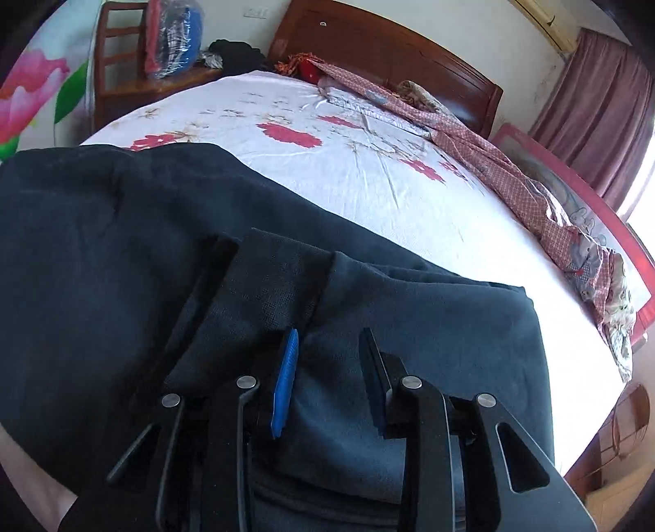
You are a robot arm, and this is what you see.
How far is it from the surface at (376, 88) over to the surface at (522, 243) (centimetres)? 95.5 cm
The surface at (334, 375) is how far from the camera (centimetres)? 11.9 cm
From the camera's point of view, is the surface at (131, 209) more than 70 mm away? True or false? true
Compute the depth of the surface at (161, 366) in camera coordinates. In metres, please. 0.103 m
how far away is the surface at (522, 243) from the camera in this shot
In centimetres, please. 46.8 cm
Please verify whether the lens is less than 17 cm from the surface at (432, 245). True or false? false
